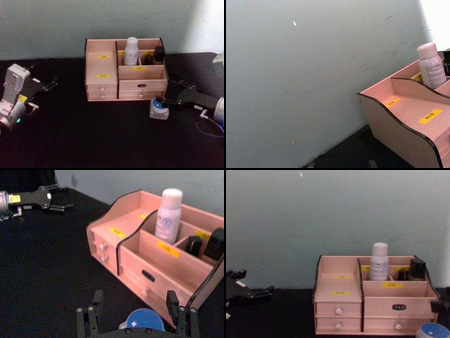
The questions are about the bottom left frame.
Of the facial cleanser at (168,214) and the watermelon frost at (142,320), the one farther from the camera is the facial cleanser.
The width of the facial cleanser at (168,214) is 4.3 cm.
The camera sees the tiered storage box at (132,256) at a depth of 29.9 cm.
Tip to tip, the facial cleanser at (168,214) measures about 9.9 cm.
